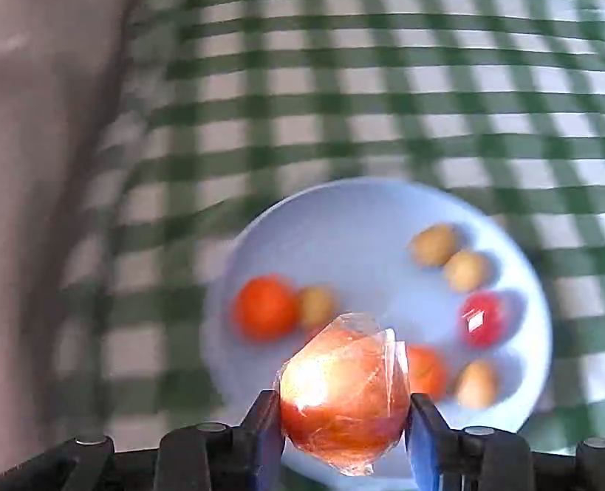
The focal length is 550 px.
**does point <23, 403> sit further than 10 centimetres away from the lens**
Yep.

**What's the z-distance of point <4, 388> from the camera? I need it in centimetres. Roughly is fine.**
21 centimetres.

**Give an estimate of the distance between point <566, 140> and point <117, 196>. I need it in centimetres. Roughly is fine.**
36 centimetres.

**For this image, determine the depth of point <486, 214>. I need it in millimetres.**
375 millimetres.

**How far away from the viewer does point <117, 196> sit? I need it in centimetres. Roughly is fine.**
36 centimetres.

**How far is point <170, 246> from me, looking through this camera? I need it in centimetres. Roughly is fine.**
35 centimetres.

